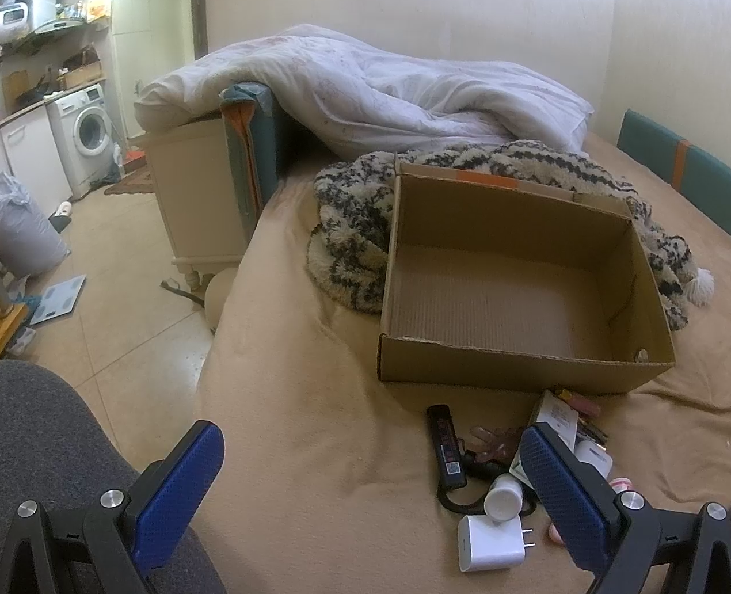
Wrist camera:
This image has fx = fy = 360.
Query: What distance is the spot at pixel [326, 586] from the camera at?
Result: 0.185 m.
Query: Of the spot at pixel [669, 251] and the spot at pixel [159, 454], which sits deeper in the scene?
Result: The spot at pixel [159, 454].
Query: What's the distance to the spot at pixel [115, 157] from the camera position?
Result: 2.203 m.
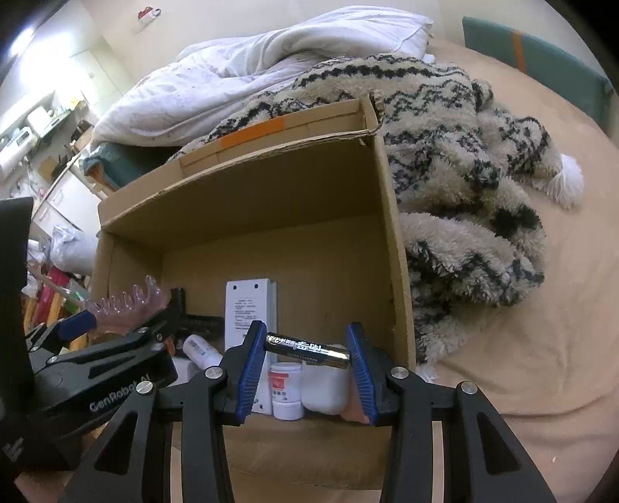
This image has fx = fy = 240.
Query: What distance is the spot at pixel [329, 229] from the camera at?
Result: 0.216 m.
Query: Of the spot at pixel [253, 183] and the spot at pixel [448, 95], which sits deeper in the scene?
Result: The spot at pixel [448, 95].
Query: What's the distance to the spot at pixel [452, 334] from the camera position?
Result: 0.158 m.
